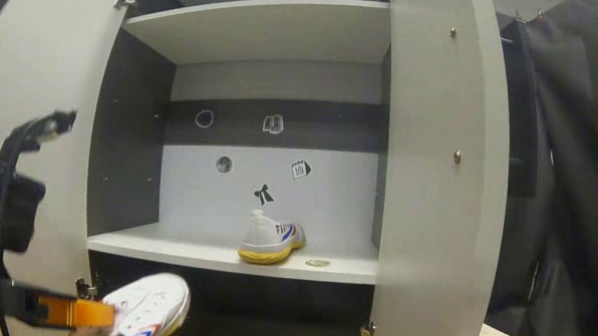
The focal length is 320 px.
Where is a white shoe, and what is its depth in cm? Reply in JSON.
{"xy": [271, 237], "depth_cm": 41.2}
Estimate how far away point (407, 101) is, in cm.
30.4
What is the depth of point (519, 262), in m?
0.87
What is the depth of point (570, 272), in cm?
72.7
